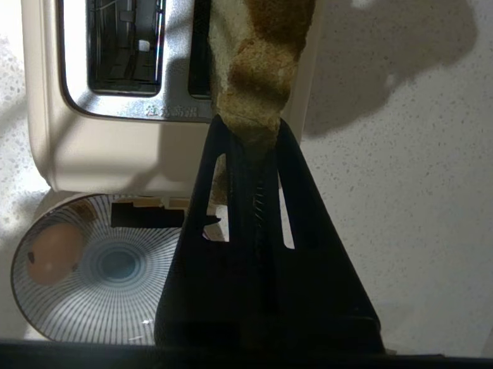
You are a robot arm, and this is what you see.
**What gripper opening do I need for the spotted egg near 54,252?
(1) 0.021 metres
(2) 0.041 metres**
2

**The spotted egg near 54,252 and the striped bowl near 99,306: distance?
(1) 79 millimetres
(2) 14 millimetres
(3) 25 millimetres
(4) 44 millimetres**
1

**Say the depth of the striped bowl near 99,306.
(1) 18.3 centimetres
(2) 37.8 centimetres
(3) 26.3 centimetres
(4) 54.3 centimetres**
2

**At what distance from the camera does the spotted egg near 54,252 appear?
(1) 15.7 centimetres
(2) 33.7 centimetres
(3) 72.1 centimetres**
2

